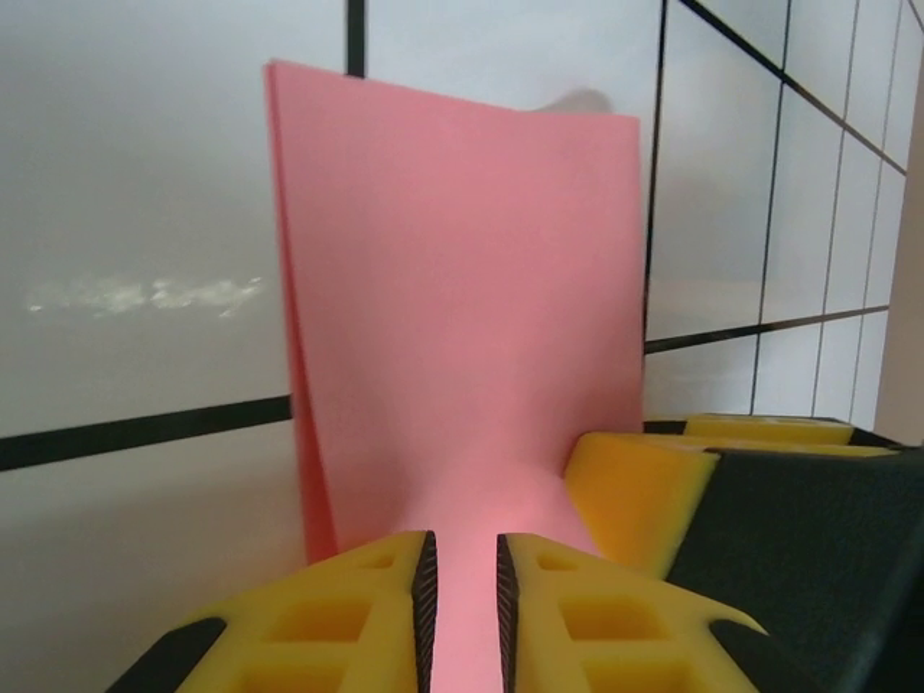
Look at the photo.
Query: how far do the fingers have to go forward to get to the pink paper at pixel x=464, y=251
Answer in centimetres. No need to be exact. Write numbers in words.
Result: four centimetres
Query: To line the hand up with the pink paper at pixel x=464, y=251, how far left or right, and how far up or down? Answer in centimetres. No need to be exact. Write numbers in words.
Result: left: zero centimetres; up: four centimetres
